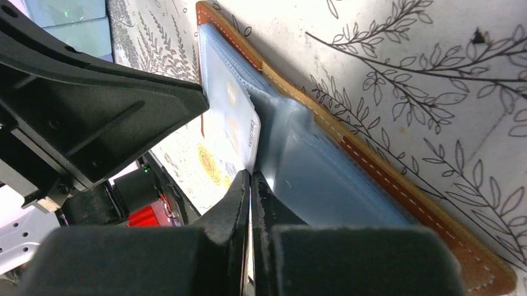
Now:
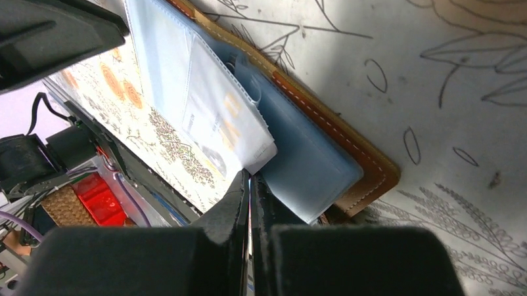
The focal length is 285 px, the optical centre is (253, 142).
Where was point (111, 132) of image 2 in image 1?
[182, 189]
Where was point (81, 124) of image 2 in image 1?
[149, 168]
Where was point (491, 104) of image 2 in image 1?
out of view
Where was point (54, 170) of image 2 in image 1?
[118, 217]
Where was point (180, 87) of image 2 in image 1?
hidden
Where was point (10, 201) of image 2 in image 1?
hidden
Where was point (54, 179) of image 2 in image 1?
[116, 225]
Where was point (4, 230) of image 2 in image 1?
hidden
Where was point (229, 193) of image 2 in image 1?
on the gripper
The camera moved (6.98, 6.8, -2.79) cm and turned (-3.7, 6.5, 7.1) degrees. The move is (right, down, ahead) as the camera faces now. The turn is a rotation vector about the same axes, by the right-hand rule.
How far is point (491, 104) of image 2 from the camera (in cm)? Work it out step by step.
Match in image 1: out of view, so can't triangulate
Estimated depth ≈ 6.7 cm
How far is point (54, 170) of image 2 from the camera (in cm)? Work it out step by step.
Match in image 1: (118, 217)
Lens distortion: small
With the camera's turn undone = (118, 217) rotated by (3.7, -6.5, -7.1) degrees = (89, 220)
Disparity in y = 220 - 170 = 50 px
Pixels from centre = 220 - 142 = 78 px
Depth = (focal length * move down - pixels from centre * move ahead) / disparity = (285 * 6.8 - 78 * (-2.79)) / 50 = (1938 - (-217.62)) / 50 = 2155.62 / 50 = 43.1 cm
